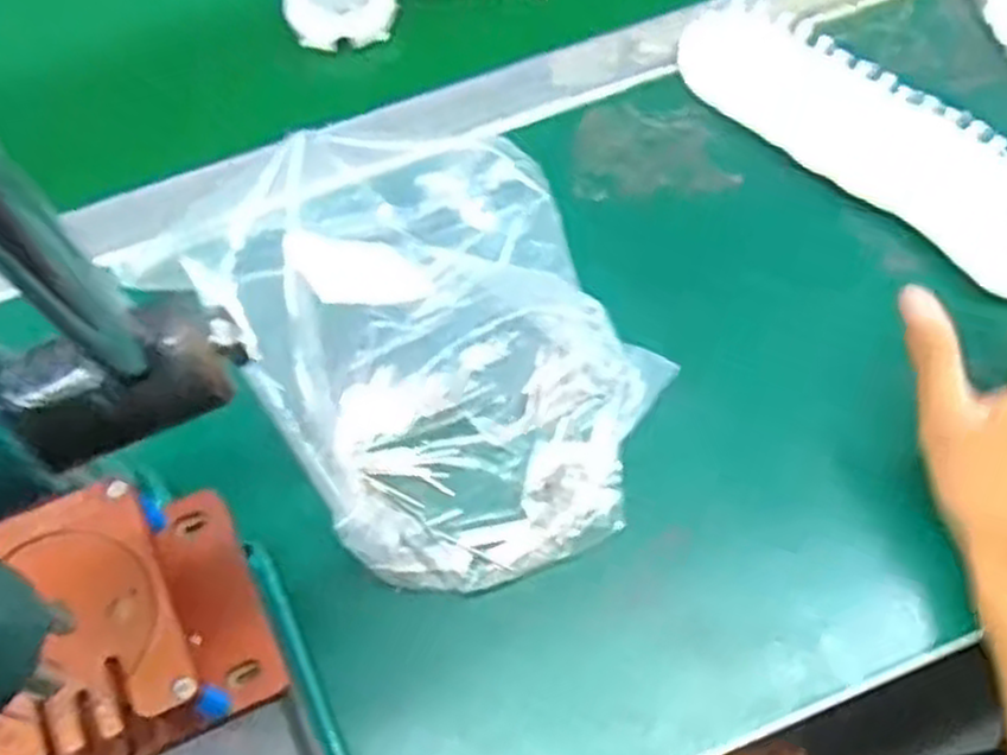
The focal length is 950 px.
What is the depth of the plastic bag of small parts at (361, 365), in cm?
43.7
